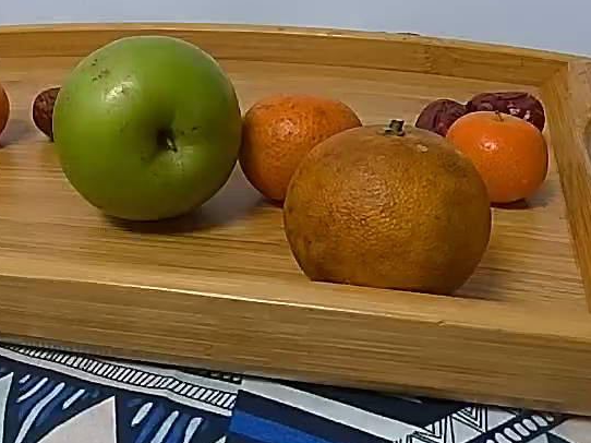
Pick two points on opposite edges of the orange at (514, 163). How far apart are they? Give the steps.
Real span ≈ 3.2 cm
Edge pixels: (478, 112), (534, 192)
Span in the image = sqrt((534 - 478)^2 + (192 - 112)^2) = 98 px
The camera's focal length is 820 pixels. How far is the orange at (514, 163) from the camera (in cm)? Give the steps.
Depth = focal length * real span / span in the image = 820 * 3.2 / 98 = 26.8 cm
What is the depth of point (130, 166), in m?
0.223
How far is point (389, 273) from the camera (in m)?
0.187
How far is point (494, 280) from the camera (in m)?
0.229
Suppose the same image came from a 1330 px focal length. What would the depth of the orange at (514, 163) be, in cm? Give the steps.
Depth = focal length * real span / span in the image = 1330 * 3.2 / 98 = 43.4 cm
